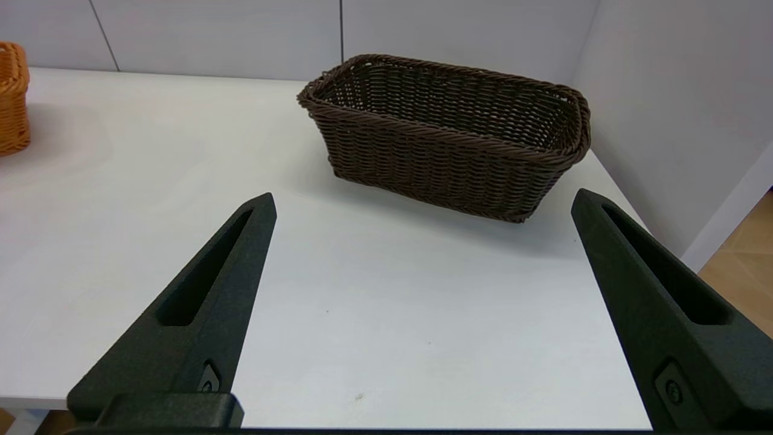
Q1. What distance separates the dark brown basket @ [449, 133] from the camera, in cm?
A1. Somewhere near 34.7 cm.

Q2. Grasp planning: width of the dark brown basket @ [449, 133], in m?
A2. Around 0.263 m, I'd say.

